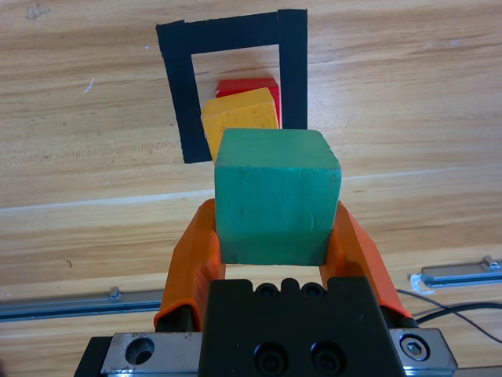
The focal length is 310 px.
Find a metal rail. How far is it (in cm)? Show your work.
Position in the image: (63, 307)
Opposite edges: (80, 295), (82, 316)
Apparent span = sqrt((82 - 80)**2 + (316 - 295)**2) = 21 px
True span ~ 2.2 cm
Depth = focal length * true span / apparent span = 310 * 2.2 / 21 = 32.5 cm
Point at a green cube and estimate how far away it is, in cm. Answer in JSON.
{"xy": [276, 196], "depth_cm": 10.0}
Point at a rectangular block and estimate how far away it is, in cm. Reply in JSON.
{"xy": [241, 111], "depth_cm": 15.9}
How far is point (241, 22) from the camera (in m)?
0.208
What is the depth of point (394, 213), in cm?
28.6
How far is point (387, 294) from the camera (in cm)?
8.5
